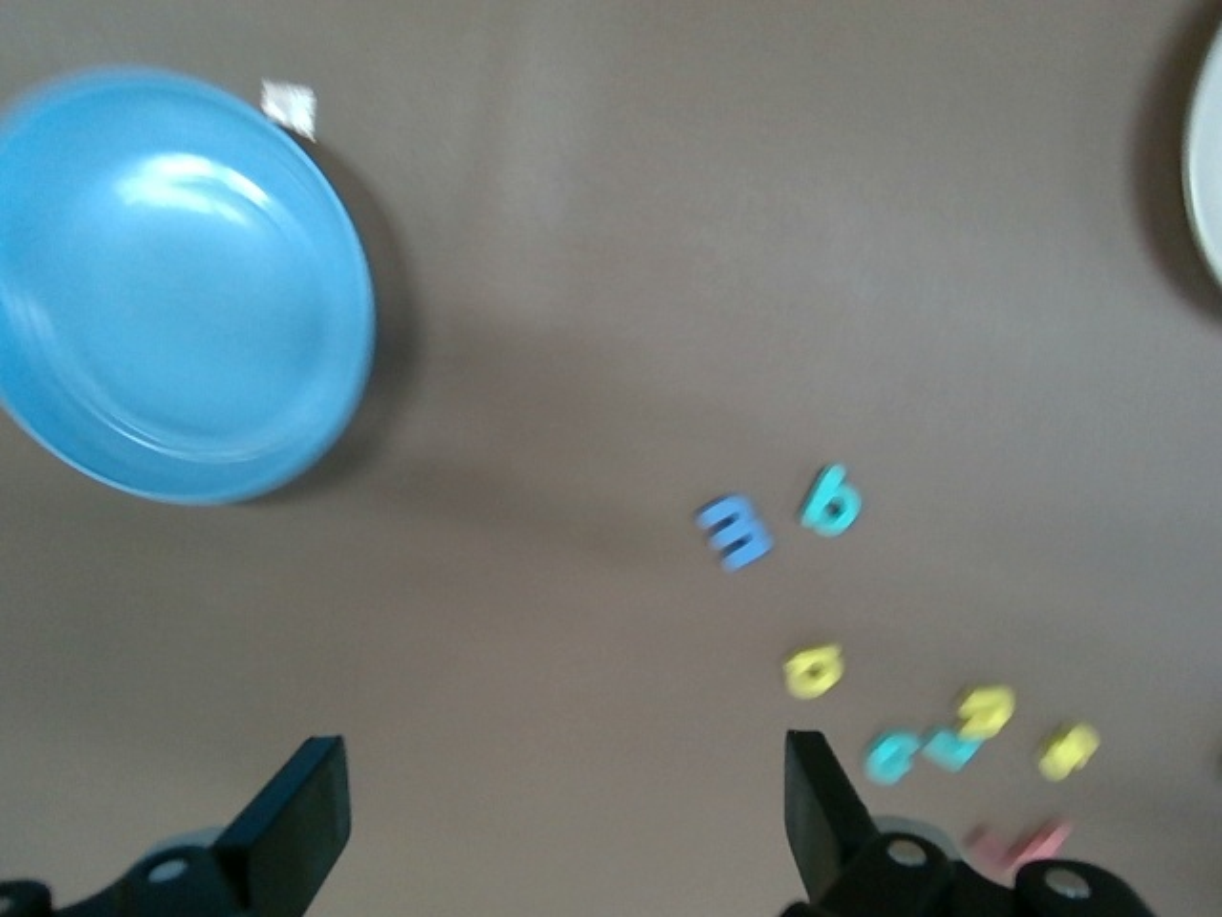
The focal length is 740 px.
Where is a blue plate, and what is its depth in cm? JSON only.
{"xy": [172, 289], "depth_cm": 36.6}
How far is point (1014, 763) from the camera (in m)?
0.42
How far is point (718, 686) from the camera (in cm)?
41.5
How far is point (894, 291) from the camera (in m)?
0.36
